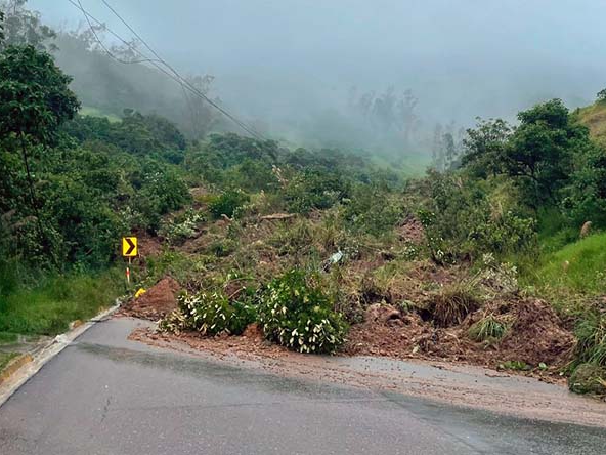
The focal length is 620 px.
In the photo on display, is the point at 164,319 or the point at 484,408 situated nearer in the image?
the point at 484,408

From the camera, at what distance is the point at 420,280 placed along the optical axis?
729 inches

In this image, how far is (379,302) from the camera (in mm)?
15346

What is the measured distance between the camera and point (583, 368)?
9.68m

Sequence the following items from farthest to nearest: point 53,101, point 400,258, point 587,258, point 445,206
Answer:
point 53,101 > point 445,206 > point 400,258 > point 587,258

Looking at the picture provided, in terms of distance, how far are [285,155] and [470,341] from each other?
222 ft

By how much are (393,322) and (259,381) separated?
17.0ft

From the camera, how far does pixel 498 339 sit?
12308mm

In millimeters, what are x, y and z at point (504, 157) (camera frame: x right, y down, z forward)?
(8353, -2912, 25601)

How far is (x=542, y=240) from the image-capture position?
76.4 ft

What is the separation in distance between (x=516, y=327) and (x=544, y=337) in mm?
723

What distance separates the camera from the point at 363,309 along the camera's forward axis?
14779 millimetres

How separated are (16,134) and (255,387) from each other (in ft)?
38.2

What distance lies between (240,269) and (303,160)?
178 feet

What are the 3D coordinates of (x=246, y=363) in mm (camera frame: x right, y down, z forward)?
(-1049, 2506, 11516)

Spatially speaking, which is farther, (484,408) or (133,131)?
(133,131)

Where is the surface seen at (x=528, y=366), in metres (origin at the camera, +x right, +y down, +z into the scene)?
(4.14, 2.54, 11.29)

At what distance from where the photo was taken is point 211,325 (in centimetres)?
1445

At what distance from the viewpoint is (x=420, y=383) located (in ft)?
32.5

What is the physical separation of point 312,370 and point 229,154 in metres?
65.0

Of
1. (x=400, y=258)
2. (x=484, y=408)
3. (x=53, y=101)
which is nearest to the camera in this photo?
(x=484, y=408)

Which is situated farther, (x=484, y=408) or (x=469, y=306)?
(x=469, y=306)

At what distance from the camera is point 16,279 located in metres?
17.8
